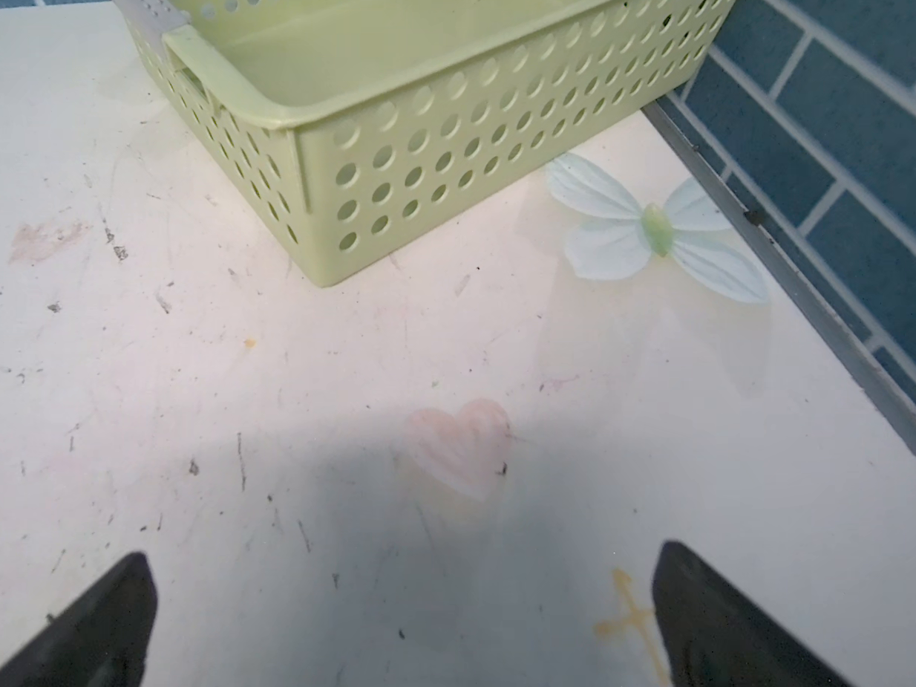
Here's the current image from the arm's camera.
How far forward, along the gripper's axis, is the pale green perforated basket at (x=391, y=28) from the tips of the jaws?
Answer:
30.5 centimetres
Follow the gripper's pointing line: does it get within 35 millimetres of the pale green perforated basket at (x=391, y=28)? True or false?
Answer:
false
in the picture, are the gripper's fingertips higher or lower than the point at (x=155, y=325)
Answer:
lower
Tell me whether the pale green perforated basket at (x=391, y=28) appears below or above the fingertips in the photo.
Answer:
above
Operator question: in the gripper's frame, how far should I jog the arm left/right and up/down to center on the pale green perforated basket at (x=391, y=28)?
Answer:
0.1 centimetres left / 7.8 centimetres up
